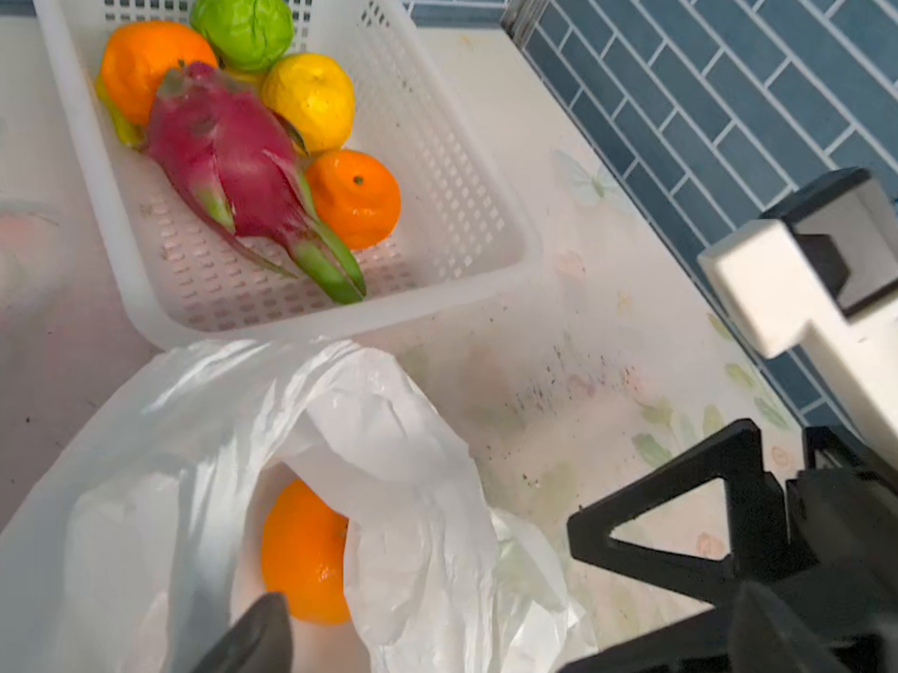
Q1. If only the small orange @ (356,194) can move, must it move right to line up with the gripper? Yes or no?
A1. yes

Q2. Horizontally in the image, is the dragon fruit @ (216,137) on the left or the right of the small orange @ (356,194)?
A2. left

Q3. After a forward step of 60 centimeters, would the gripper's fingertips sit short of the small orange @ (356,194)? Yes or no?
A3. no

